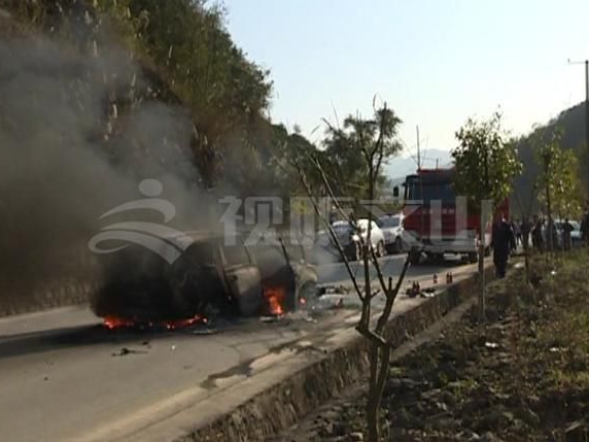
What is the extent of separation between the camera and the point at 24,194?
14387 mm

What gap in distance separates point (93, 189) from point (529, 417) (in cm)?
1015

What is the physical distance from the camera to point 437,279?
18.9 metres

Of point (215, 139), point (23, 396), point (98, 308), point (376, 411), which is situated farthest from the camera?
point (215, 139)

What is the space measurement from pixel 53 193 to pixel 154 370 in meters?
6.48

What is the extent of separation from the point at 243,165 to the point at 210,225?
5.33 metres

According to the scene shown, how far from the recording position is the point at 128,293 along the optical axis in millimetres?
11717

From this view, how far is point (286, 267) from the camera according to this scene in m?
13.2

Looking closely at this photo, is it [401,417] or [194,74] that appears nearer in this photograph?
[401,417]

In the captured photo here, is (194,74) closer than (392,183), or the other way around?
(392,183)

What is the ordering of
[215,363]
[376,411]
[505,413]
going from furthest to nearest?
[215,363] > [505,413] > [376,411]

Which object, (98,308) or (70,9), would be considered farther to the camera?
(70,9)

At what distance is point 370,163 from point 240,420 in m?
2.38

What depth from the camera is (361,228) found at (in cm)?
578

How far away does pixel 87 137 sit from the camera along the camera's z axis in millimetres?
15344

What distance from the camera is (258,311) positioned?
1276cm

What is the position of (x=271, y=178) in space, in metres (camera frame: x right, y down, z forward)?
(-0.52, -0.94, 20.17)

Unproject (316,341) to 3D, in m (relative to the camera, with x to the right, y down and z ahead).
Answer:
(0.25, 1.37, 10.30)

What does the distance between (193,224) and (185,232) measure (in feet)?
9.03

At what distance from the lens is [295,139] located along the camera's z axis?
6.93 m

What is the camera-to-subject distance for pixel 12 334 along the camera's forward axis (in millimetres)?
12170

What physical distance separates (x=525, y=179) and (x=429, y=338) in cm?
892

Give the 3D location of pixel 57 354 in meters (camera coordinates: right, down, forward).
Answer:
(-2.69, 1.52, 10.28)
